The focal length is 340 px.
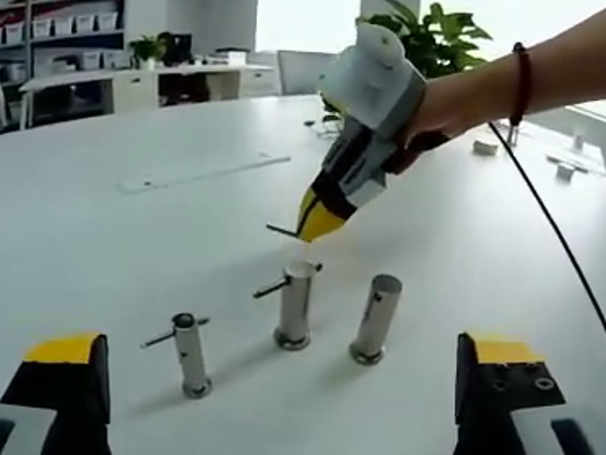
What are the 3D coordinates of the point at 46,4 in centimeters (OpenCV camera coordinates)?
(-357.7, -304.3, 303.0)

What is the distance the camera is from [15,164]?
47.5 centimetres

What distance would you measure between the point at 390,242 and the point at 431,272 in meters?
0.062

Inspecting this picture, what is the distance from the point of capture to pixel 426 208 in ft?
1.514

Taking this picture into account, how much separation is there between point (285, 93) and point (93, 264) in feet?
4.973

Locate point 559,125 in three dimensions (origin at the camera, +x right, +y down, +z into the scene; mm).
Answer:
(1689, -586, 1706)

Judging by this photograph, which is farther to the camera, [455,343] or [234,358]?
[455,343]

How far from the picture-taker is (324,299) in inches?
11.16

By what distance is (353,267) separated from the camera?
1.078 ft

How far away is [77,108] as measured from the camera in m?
3.087

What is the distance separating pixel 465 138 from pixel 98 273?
982 mm

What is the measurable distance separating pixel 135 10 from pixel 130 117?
478.3 cm

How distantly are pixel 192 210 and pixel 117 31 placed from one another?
5.135 meters

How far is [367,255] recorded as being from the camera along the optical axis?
1.142 ft

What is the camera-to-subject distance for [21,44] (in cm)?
298.6

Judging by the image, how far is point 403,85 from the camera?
0.236 metres

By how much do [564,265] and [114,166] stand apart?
68.3 centimetres

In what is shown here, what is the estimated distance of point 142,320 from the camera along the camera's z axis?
0.774 feet

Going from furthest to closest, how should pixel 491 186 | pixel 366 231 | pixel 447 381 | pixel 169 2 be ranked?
pixel 169 2 > pixel 491 186 > pixel 366 231 > pixel 447 381

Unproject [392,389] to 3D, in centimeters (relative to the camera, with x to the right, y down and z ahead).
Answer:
(6.0, 10.8, 20.6)

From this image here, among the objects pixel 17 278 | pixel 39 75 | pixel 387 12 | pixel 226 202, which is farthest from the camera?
pixel 39 75

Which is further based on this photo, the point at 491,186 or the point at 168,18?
the point at 168,18
